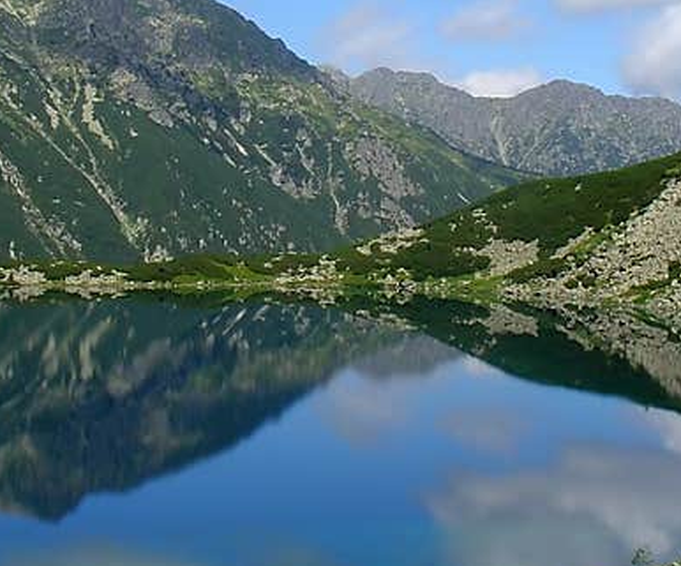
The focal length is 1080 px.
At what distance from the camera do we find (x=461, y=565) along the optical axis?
209 ft

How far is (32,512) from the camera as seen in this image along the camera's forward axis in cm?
7905

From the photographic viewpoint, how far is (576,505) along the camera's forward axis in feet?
265

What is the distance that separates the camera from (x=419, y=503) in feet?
266

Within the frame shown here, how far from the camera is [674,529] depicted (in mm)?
72616

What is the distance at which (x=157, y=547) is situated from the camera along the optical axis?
6898 cm

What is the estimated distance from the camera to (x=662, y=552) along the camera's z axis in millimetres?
66217
